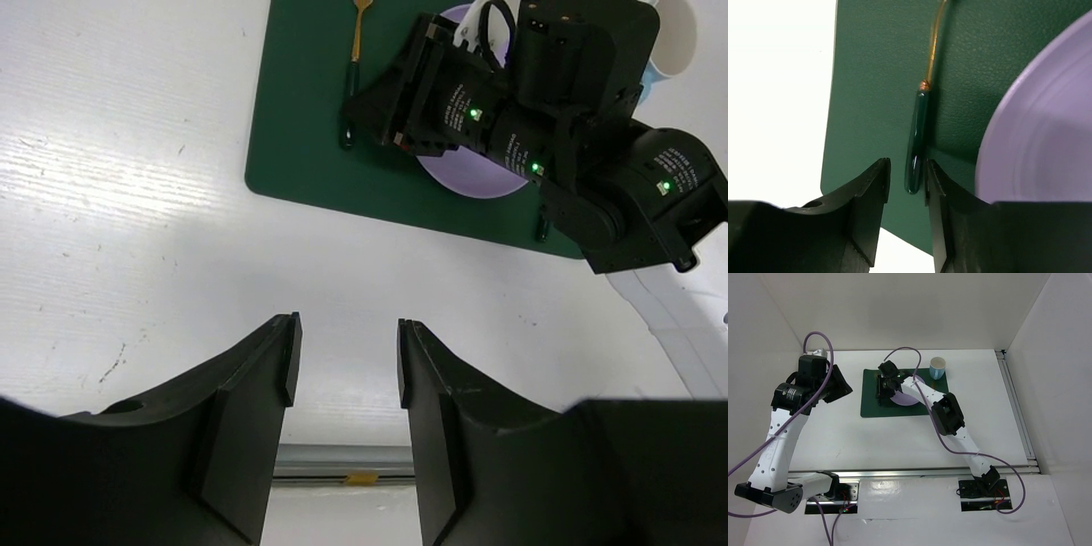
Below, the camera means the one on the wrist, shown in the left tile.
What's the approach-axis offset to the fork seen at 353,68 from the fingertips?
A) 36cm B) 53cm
A)

